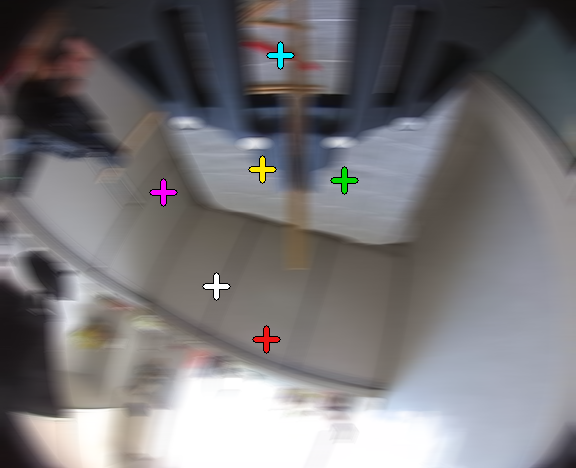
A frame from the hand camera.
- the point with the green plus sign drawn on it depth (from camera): 44.6cm
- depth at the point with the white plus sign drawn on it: 96.1cm
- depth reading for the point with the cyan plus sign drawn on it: 24.6cm
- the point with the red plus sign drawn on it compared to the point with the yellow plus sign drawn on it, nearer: the point with the yellow plus sign drawn on it
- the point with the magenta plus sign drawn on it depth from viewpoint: 90.7cm
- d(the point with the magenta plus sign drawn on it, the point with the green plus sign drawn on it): 87.7cm
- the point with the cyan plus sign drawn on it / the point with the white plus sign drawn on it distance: 93.1cm
